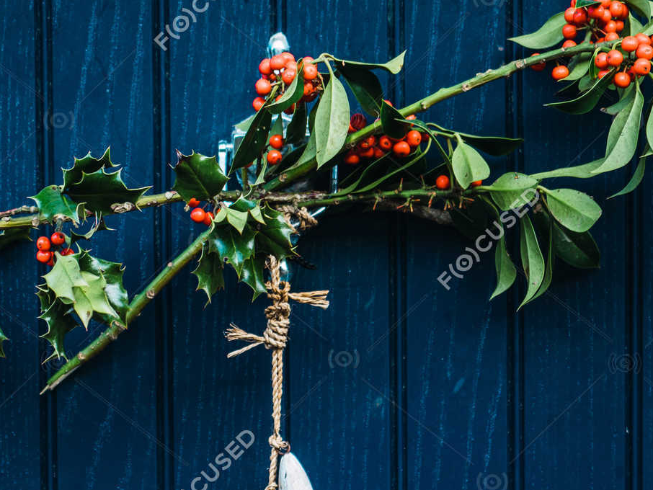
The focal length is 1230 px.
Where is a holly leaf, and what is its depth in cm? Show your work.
Location: (331, 122)
Endpoints: (323, 166), (337, 78)
Apparent size = √((337 - 323)² + (166 - 78)²) = 89 px
Real size ≈ 5.6 cm
Distance = focal length · real size / apparent size = 1230 · 5.6 / 89 = 77.4 cm
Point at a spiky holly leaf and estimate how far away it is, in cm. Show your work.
Location: (97, 184)
Endpoints: (63, 174), (140, 197)
Apparent size = √((140 - 63)² + (197 - 174)²) = 80 px
Real size ≈ 5.1 cm
Distance = focal length · real size / apparent size = 1230 · 5.1 / 80 = 78.4 cm
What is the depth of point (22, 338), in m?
0.884
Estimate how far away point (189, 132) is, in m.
0.881
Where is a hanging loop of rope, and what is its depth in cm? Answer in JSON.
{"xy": [274, 349], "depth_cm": 81.3}
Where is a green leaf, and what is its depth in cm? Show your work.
Location: (530, 259)
Endpoints: (527, 216), (530, 300)
Apparent size = √((530 - 527)² + (300 - 216)²) = 84 px
Real size ≈ 5.7 cm
Distance = focal length · real size / apparent size = 1230 · 5.7 / 84 = 83.5 cm
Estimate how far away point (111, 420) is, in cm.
88.7
